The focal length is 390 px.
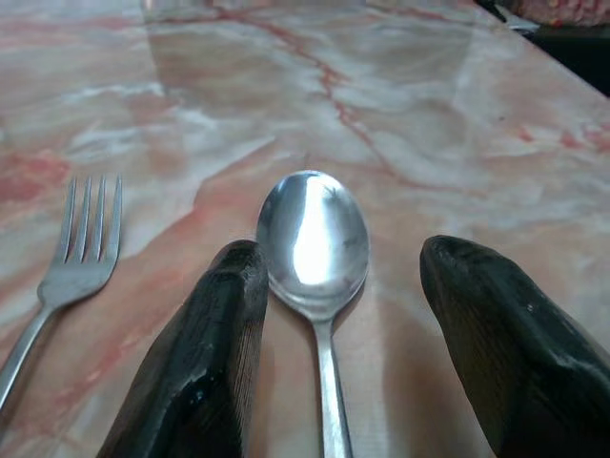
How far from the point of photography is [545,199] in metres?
0.181

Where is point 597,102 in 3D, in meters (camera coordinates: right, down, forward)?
(0.203, -0.085, 0.266)

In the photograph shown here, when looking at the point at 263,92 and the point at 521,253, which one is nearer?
the point at 521,253

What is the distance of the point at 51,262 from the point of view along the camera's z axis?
145 mm

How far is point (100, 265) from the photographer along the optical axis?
0.144 m

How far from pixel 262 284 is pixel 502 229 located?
0.118 m

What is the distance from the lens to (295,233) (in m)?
0.141

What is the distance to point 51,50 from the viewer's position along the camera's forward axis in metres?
0.340

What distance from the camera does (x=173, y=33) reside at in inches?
14.86

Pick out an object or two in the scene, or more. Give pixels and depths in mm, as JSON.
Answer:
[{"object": "spoon", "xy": [314, 239], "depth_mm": 139}, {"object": "fork", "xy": [81, 248], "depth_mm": 151}]

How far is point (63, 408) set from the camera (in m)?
0.107

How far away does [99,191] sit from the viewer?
181 millimetres

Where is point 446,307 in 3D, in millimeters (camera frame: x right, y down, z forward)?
(34, 19, 91)

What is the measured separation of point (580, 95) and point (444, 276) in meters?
0.269

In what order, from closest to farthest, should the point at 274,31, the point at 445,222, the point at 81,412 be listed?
the point at 81,412, the point at 445,222, the point at 274,31

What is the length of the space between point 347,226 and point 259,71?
0.680ft

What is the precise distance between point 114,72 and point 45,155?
122 millimetres

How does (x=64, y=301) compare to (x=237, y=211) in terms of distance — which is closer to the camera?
(x=64, y=301)
